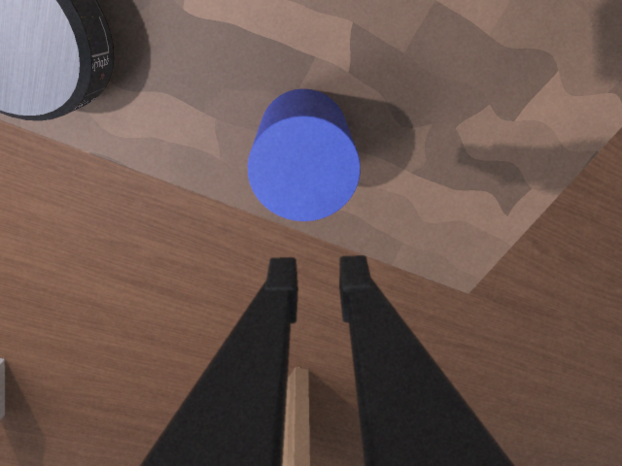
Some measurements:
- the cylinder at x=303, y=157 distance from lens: 184 millimetres
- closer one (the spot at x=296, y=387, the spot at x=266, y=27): The spot at x=266, y=27
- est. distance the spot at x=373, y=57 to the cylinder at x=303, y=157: 88 millimetres
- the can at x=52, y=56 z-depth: 184 millimetres
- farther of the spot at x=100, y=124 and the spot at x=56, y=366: The spot at x=56, y=366
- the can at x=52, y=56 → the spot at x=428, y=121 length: 220 millimetres
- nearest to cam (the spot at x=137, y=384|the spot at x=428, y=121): The spot at x=428, y=121
